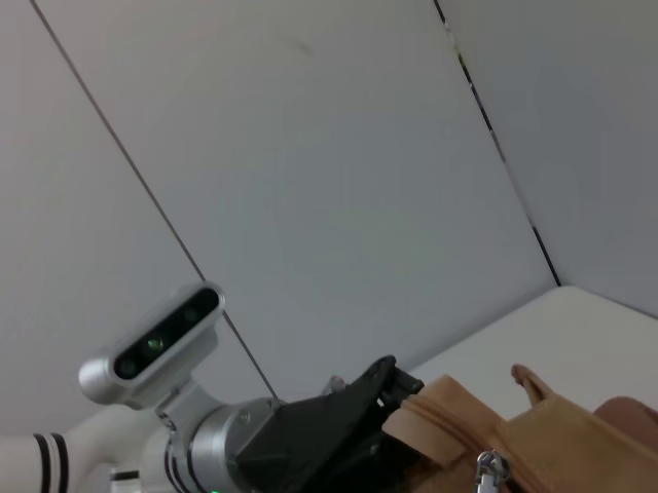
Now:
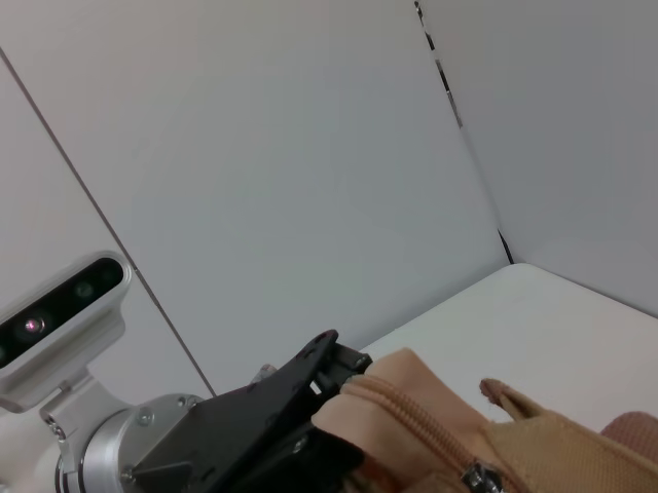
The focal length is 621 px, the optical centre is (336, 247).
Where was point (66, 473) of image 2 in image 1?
[175, 458]
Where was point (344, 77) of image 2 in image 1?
[394, 121]
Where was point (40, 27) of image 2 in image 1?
[133, 93]
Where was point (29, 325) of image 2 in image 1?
[151, 343]
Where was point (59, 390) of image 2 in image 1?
[170, 393]
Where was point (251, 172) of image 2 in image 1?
[312, 208]
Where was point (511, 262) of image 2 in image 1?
[558, 285]
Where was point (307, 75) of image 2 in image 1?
[361, 121]
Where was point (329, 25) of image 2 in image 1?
[379, 76]
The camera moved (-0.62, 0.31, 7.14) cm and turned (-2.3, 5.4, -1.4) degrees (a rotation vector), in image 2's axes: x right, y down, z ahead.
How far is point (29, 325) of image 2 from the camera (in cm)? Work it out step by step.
In image 1: (151, 343)
Lens distortion: small
With the camera's turn undone = (151, 343) rotated by (2.3, -5.4, 1.4) degrees = (84, 315)
Shift in x = 84 - 29 = 55 px
Pixels from centre = 84 - 336 = -252 px
Depth = (focal length * move right - pixels from centre * move ahead) / shift = (621 * (-0.62) - (-252) * 7.14) / 55 = (-385.02 - (-1799.28)) / 55 = 1414.26 / 55 = 25.7 cm
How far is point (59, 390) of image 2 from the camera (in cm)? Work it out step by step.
In image 1: (170, 393)
Lens distortion: small
With the camera's turn undone = (170, 393) rotated by (2.3, -5.4, 1.4) degrees = (104, 366)
Shift in x = 104 - 59 = 45 px
Pixels from centre = 104 - 336 = -232 px
Depth = (focal length * move right - pixels from centre * move ahead) / shift = (621 * (-0.62) - (-232) * 7.14) / 45 = (-385.02 - (-1656.48)) / 45 = 1271.46 / 45 = 28.3 cm
